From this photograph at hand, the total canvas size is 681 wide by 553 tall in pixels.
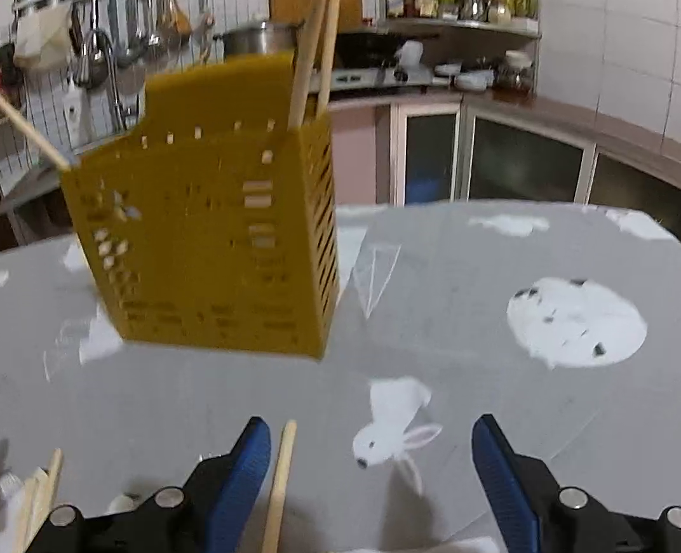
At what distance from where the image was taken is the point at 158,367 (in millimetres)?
223

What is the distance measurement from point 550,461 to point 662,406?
9.2 cm

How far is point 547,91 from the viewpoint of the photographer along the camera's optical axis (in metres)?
1.511

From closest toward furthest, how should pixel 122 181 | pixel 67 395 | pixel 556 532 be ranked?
pixel 556 532 < pixel 122 181 < pixel 67 395

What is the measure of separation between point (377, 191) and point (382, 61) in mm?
499

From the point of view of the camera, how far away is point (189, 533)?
0.064 metres

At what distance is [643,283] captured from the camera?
0.266 meters

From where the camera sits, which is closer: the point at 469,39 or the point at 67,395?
the point at 67,395

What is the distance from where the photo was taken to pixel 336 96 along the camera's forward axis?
3.694 feet

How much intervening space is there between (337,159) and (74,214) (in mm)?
1117

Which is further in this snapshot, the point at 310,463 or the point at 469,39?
the point at 469,39

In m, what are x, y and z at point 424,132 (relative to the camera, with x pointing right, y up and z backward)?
(0.290, 0.520, -1.311)

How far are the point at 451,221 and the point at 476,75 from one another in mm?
1524

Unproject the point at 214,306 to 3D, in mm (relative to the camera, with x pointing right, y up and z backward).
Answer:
(-73, -16, -217)

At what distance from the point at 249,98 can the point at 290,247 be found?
4.25 inches

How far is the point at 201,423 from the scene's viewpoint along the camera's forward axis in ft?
0.613

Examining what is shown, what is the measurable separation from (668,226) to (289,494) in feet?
3.903

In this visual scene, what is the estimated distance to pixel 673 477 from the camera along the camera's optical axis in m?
0.125

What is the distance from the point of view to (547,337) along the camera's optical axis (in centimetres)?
22.2

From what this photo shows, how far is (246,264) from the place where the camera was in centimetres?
19.8

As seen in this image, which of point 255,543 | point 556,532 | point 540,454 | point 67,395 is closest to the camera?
point 556,532

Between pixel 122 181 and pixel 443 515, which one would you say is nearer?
pixel 443 515

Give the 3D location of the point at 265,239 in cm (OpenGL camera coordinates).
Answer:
(-3.7, 1.8, -18.9)
